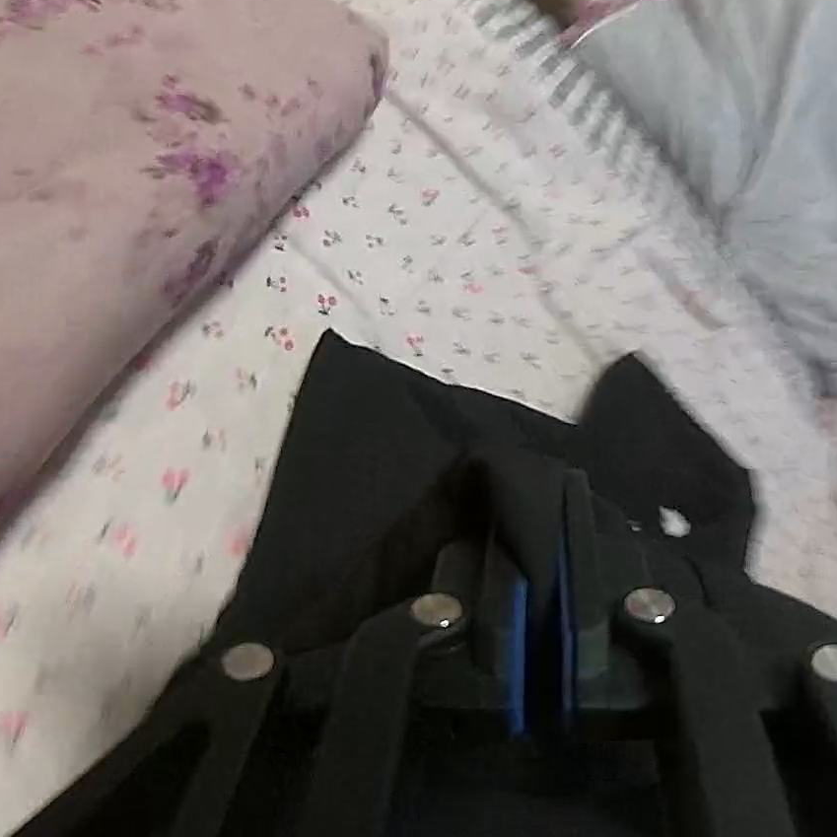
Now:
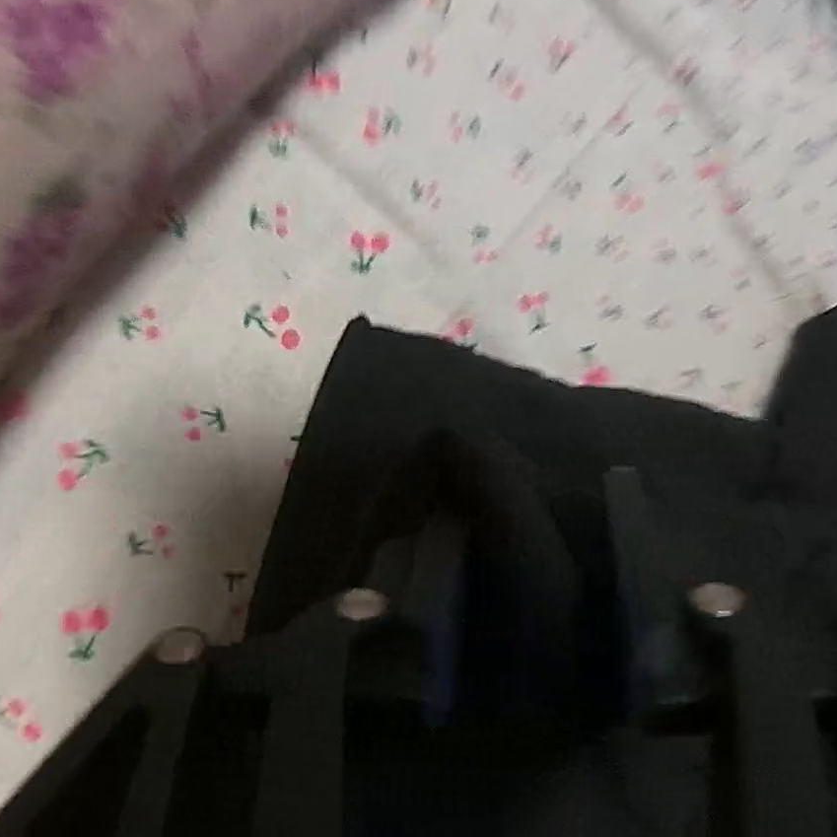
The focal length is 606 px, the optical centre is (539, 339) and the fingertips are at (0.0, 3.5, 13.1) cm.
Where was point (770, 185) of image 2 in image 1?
[572, 276]
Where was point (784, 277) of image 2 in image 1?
[585, 336]
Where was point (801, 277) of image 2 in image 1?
[599, 337]
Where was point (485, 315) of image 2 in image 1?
[388, 345]
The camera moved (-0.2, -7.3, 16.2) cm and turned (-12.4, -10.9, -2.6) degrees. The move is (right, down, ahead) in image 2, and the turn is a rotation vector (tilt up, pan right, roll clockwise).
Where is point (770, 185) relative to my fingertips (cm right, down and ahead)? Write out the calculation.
Match in image 1: (572, 276)
Lens distortion: too large to triangulate
Estimated depth ≈ 32.7 cm
Right of the camera ≈ 13.5 cm
Down from the camera ≈ -9.0 cm
From the fingertips = (right, down, depth) − fingertips = (13.5, -9.0, 32.7) − (0.0, 3.5, 13.1) = (13.5, -12.5, 19.6) cm
Between the fingers? no
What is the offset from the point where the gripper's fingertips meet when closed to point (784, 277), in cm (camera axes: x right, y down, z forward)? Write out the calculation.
Match in image 1: (585, 336)
Lens distortion: too large to triangulate
Estimated depth ≈ 32.8 cm
Right of the camera ≈ 14.1 cm
Down from the camera ≈ -3.6 cm
From the fingertips = (right, down, depth) − fingertips = (14.1, -3.6, 32.8) − (0.0, 3.5, 13.1) = (14.1, -7.1, 19.7) cm
Between the fingers? no
